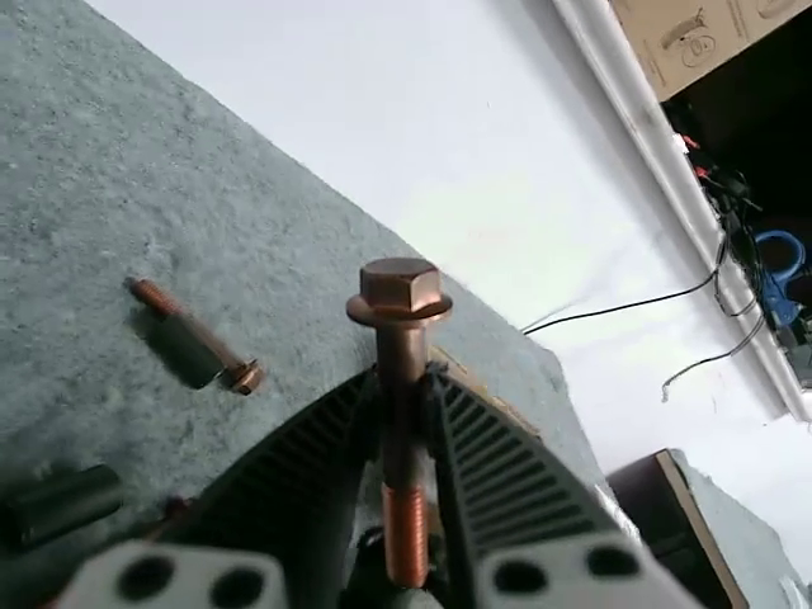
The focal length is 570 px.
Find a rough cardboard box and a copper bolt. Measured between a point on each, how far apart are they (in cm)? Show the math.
Rough cardboard box: at (680, 38), depth ~ 48.1 cm
Copper bolt: at (246, 374), depth ~ 28.2 cm
Difference in the image plane ~ 40.2 cm
Depth difference = 48.1 - 28.2 = 19.9 cm
Straight-line distance = sqrt(difference in the image plane**2 + depth difference**2) = sqrt(40.2**2 + 19.9**2) = 44.9 cm
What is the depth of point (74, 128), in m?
0.301
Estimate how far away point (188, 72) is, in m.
0.423
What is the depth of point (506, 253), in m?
0.684
